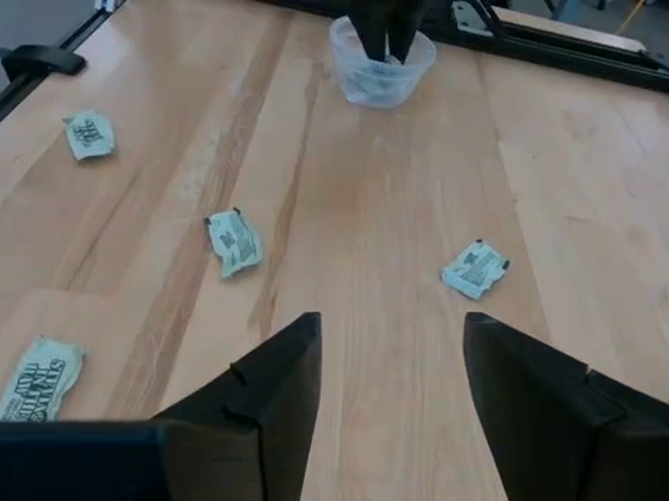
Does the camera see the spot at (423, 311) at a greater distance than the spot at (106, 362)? yes
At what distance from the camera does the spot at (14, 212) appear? about 29.5 centimeters
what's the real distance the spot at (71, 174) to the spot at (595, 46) about 68.2 centimeters
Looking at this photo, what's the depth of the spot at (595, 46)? about 63.1 centimeters
